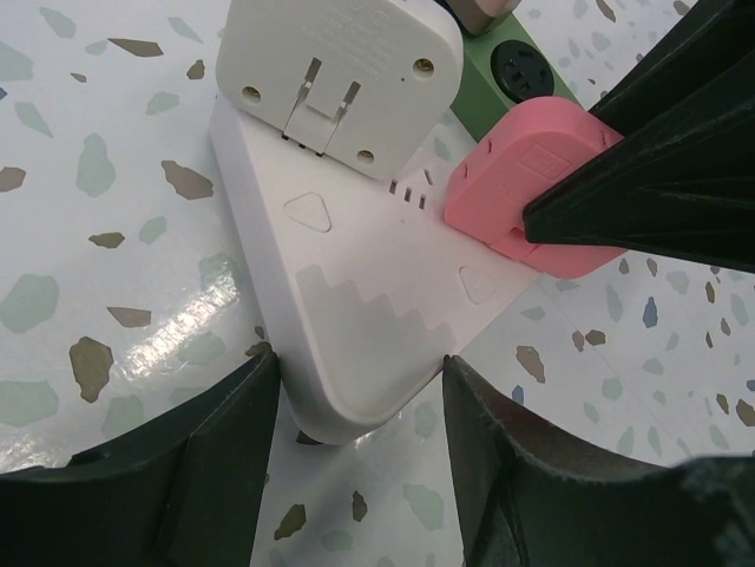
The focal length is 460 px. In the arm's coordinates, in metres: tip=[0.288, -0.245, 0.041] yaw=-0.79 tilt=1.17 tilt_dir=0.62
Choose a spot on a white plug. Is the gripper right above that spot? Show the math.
White plug: pixel (342, 71)
Going straight down, the gripper lands at: (359, 363)
Offset right in the image ≈ -0.021 m
Offset up in the image ≈ 0.076 m
Image right, in the arm's axes = (cos(yaw), sin(yaw)) = (cos(-0.79), sin(-0.79)) = (0.704, -0.710)
Image up, in the arm's axes = (-sin(yaw), cos(yaw)) = (0.710, 0.704)
Move = offset right × image right + offset up × image up = -0.021 × (0.704, -0.710) + 0.076 × (0.710, 0.704) = (0.039, 0.068) m
New position = tip + move = (0.288, -0.245) + (0.039, 0.068) = (0.327, -0.177) m
Distance to move = √(0.039² + 0.068²) = 0.078 m
Lined up (within 0.02 m)? 0.078 ≥ 0.02, so no
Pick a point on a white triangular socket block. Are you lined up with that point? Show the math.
White triangular socket block: pixel (354, 319)
Going straight down, the gripper lands at: (359, 363)
Offset right in the image ≈ -0.006 m
Offset up in the image ≈ 0.012 m
Image right, in the arm's axes = (cos(yaw), sin(yaw)) = (cos(-0.79), sin(-0.79)) = (0.704, -0.710)
Image up, in the arm's axes = (-sin(yaw), cos(yaw)) = (0.710, 0.704)
Move = offset right × image right + offset up × image up = -0.006 × (0.704, -0.710) + 0.012 × (0.710, 0.704) = (0.004, 0.013) m
New position = tip + move = (0.288, -0.245) + (0.004, 0.013) = (0.292, -0.232) m
Distance to move = √(0.004² + 0.013²) = 0.014 m
Lined up (within 0.02 m)? 0.014 < 0.02, so yes
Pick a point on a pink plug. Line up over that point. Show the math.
Pink plug: pixel (531, 177)
Going straight down, the gripper lands at: (359, 363)
Offset right in the image ≈ 0.041 m
Offset up in the image ≈ 0.055 m
Image right, in the arm's axes = (cos(yaw), sin(yaw)) = (cos(-0.79), sin(-0.79)) = (0.704, -0.710)
Image up, in the arm's axes = (-sin(yaw), cos(yaw)) = (0.710, 0.704)
Move = offset right × image right + offset up × image up = 0.041 × (0.704, -0.710) + 0.055 × (0.710, 0.704) = (0.068, 0.010) m
New position = tip + move = (0.288, -0.245) + (0.068, 0.010) = (0.356, -0.235) m
Distance to move = √(0.068² + 0.010²) = 0.069 m
Lined up before moving (within 0.02 m)? 0.069 ≥ 0.02, so no
